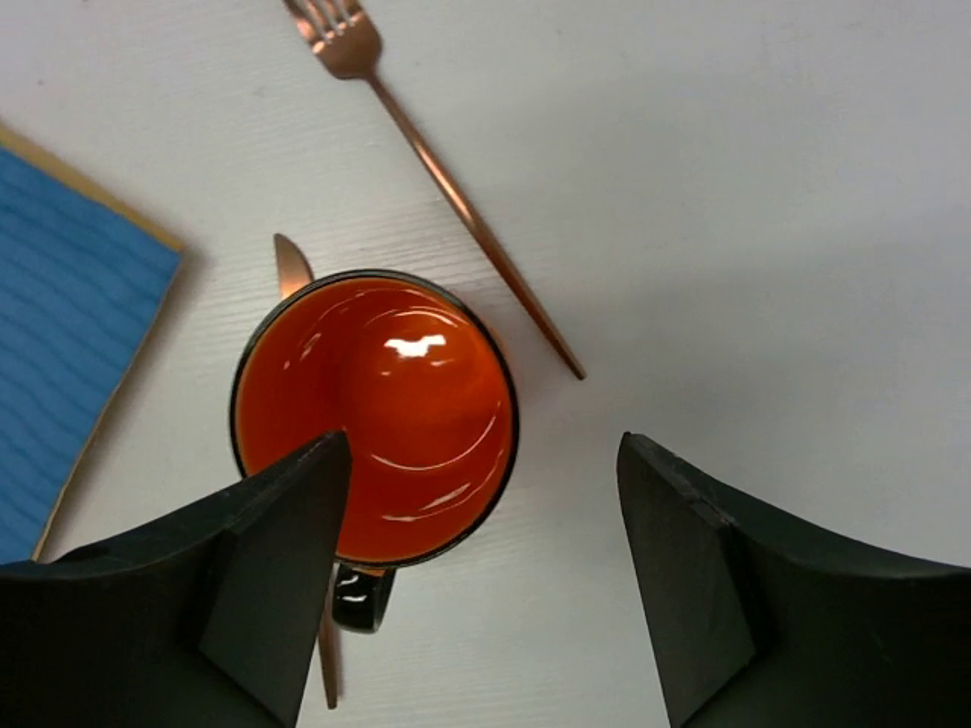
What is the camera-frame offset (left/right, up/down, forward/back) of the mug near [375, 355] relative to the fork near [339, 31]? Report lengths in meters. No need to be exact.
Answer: right 0.01, down 0.13 and forward 0.01
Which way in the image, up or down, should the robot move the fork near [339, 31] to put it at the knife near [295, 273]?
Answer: down
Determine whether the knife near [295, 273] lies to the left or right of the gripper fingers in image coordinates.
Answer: left
